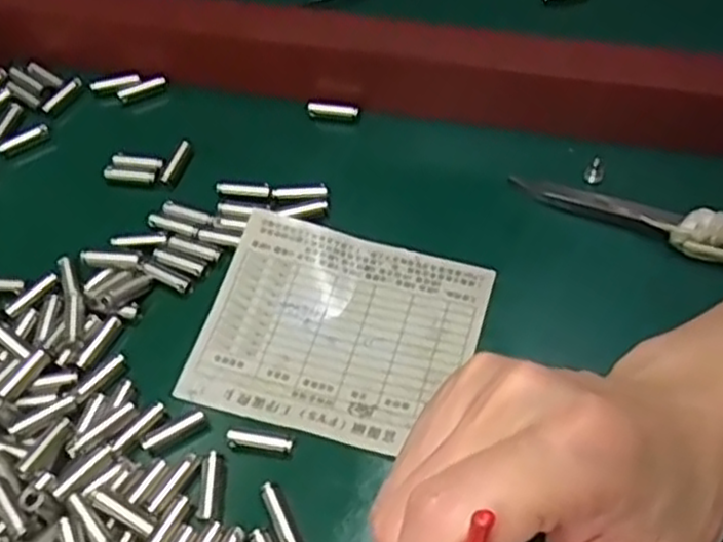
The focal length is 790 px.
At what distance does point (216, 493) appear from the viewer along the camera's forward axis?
284mm

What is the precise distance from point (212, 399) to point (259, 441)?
0.094 feet

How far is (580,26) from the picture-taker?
0.415m

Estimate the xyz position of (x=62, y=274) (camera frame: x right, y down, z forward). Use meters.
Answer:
(-0.128, 0.002, 0.340)

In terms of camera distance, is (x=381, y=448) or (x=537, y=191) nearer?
(x=381, y=448)

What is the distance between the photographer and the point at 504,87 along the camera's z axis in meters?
0.352

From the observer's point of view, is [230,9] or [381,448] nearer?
[381,448]

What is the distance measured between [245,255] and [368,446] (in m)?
0.100

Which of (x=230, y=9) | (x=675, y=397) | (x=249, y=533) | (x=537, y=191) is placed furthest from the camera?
(x=230, y=9)

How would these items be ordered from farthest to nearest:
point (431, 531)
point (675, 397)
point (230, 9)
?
point (230, 9) → point (675, 397) → point (431, 531)

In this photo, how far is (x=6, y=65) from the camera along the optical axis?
1.357 ft

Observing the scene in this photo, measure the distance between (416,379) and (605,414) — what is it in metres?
0.141

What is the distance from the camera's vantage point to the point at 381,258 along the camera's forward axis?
335 millimetres

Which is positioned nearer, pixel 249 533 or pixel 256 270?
pixel 249 533

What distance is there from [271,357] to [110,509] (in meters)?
0.082

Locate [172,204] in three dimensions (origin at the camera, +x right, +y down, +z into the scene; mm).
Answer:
(-85, -30, 355)

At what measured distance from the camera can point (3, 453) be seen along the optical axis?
28.6cm

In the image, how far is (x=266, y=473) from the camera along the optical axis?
11.39 inches

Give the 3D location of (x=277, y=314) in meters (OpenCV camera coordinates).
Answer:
(-0.034, 0.018, 0.327)

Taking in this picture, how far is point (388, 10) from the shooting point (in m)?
0.451

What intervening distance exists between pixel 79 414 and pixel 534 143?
231mm

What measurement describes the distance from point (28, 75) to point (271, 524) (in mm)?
269

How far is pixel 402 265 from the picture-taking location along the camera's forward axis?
33.3cm
